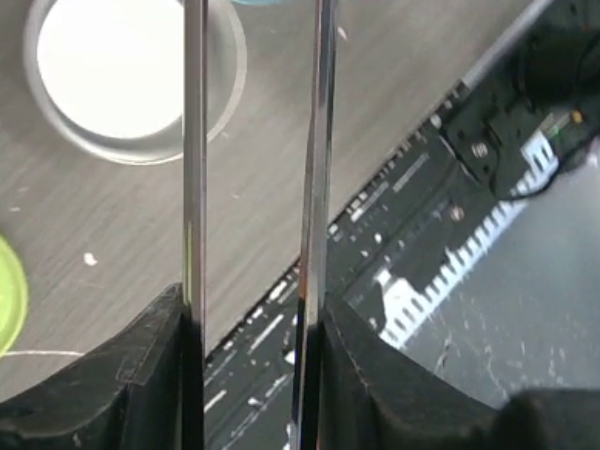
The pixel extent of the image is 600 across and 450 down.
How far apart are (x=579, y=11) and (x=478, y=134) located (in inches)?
5.27

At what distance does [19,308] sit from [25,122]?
0.116 meters

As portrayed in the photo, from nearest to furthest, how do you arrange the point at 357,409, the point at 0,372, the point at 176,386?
the point at 357,409 → the point at 176,386 → the point at 0,372

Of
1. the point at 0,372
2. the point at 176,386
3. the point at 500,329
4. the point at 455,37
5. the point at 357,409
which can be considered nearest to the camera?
the point at 357,409

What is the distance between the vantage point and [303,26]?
1.370 feet

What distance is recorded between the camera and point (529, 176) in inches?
20.98

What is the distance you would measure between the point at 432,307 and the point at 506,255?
8.4 centimetres

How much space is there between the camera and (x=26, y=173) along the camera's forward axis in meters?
0.365

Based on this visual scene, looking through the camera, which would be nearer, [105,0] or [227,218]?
[105,0]

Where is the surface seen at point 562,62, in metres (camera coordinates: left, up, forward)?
(-0.189, 0.118, 0.451)

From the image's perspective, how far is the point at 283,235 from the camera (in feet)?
1.475

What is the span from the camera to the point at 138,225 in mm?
402

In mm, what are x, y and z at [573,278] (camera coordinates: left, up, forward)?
(-256, -50, 586)

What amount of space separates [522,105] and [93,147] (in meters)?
0.343

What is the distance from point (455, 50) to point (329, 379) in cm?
41.8

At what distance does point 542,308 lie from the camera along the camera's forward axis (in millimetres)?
578

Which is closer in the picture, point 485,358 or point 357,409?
point 357,409

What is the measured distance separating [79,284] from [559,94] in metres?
0.370

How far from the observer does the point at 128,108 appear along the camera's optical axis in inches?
14.84

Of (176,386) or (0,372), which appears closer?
(176,386)

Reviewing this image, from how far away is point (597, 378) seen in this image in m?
0.637

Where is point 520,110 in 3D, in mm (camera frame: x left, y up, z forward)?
(-177, 93, 501)

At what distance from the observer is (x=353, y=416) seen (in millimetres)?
83
